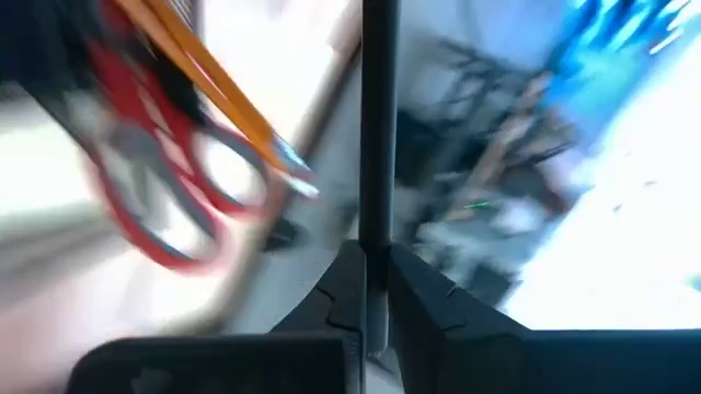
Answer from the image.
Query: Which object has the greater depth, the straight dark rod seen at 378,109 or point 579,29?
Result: Point 579,29.
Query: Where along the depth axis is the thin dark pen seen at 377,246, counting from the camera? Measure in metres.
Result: 0.105 metres.
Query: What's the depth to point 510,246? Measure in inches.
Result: 117.1 inches.
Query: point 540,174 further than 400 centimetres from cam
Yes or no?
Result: No.
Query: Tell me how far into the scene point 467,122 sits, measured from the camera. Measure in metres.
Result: 2.906 metres.
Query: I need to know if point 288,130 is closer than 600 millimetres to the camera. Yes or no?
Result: Yes.
